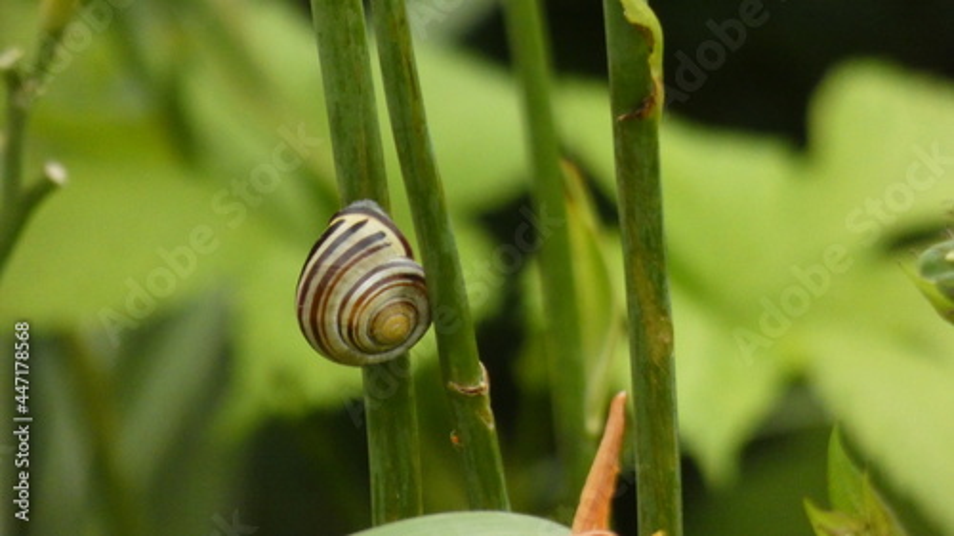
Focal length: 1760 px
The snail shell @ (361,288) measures 17 millimetres across.
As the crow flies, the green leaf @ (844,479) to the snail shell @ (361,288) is 70 millimetres.
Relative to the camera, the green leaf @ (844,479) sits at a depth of 234 millimetres.
